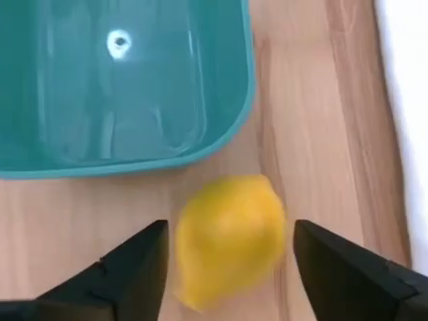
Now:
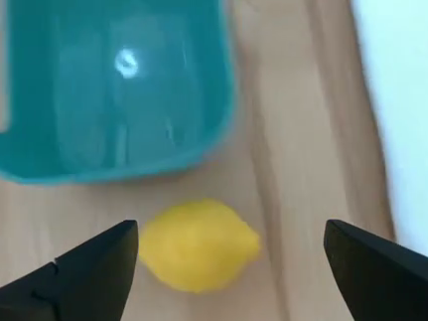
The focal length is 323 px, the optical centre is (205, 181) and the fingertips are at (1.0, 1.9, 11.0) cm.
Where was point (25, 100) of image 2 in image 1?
out of view
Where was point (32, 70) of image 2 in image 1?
[8, 44]
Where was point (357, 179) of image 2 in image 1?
[372, 186]
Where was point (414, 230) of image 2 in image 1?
out of view
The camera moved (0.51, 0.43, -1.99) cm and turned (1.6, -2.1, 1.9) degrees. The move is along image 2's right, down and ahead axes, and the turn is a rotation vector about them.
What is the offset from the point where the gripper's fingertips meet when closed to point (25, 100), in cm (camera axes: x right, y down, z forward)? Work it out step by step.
Same point in image 1: out of view, so can't triangulate
Depth ≈ 15.4 cm
Right of the camera = (x - centre x) × depth / focal length = (25 - 205) × 15.4 / 323 = -8.6 cm
Down from the camera = (y - centre y) × depth / focal length = (100 - 181) × 15.4 / 323 = -3.9 cm
From the fingertips = (right, down, depth) - fingertips = (-8.6, -3.9, 15.4) - (1.0, 1.9, 11.0) = (-9.6, -5.8, 4.4) cm
Is that point where the fingertips would close? no
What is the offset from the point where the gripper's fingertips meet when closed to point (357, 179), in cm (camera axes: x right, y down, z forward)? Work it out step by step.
Same point in image 1: (372, 186)
Lens distortion: small
With the camera's turn undone = (372, 186) rotated by (-1.6, 2.1, -1.9) degrees = (388, 189)
Parallax in x = 388 - 357 = 31 px
Pixels from centre = 388 - 205 = 183 px
Depth = (focal length × move right - pixels from centre × move ahead) / parallax = (323 × 0.51 - 183 × (-1.99)) / 31 = (164.73 - (-364.17)) / 31 = 528.9 / 31 = 17.1 cm
Right of the camera ≈ 8.2 cm
Down from the camera ≈ -0.1 cm
From the fingertips = (right, down, depth) - fingertips = (8.2, -0.1, 17.1) - (1.0, 1.9, 11.0) = (7.2, -2.0, 6.1) cm
Is that point where the fingertips would close? no
